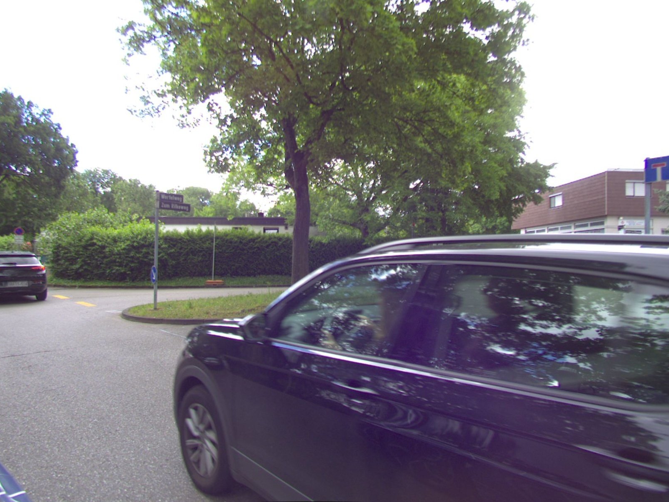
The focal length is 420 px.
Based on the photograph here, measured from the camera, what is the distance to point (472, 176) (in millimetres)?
13921

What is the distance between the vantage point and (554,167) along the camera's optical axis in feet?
96.8

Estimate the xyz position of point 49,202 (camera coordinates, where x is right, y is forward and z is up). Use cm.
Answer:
(-2860, 4042, 477)

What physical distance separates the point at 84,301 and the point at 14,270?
2.21 meters

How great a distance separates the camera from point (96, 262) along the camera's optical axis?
782 inches

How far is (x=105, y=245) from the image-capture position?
19731mm

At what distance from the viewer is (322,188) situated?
1876cm

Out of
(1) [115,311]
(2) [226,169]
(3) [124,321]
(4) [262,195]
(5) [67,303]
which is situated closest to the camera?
(3) [124,321]

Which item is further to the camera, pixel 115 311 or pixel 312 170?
pixel 312 170

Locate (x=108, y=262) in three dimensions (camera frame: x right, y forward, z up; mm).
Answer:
(-11083, 19971, -550)

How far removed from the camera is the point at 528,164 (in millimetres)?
30738

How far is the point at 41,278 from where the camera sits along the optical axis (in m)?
12.2

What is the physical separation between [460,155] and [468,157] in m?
0.85

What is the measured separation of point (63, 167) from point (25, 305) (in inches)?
1464

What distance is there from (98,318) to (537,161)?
3015 cm

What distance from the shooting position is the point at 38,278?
12.2 metres

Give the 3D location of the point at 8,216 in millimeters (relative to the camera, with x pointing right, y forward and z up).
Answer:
(-31591, 38986, 3304)

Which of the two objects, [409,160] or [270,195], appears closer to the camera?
[409,160]

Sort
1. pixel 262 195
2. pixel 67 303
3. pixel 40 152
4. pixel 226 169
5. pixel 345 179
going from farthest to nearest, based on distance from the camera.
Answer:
pixel 40 152, pixel 262 195, pixel 345 179, pixel 226 169, pixel 67 303

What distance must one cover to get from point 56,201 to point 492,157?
43.6 m

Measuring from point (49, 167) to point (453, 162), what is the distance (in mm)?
44811

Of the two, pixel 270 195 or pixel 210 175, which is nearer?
pixel 210 175

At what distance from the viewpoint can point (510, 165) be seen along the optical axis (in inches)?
975
